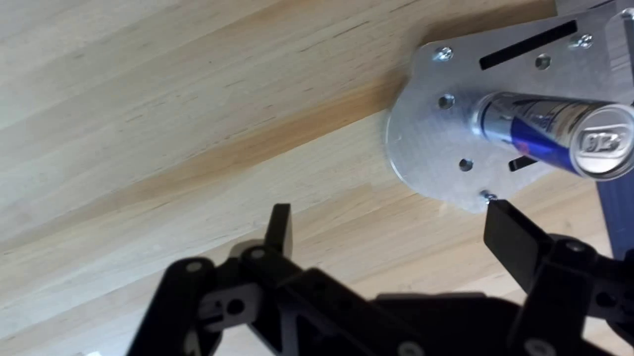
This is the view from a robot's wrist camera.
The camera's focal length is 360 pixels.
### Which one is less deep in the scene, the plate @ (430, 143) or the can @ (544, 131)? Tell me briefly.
Looks like the can.

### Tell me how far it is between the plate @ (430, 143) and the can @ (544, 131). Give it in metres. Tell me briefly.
Roughly 0.13 m in a straight line.

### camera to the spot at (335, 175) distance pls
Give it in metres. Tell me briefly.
0.39 m, roughly.

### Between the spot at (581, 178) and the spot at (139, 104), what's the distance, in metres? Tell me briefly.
Roughly 0.48 m in a straight line.

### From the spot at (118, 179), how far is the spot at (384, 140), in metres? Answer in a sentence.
My estimate is 0.28 m.

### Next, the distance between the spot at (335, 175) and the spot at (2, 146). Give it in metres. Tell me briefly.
0.34 m or so.

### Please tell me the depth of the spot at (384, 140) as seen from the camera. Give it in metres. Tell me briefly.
0.38 m from the camera.

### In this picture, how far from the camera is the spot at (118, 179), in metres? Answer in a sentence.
It's 0.38 m away.

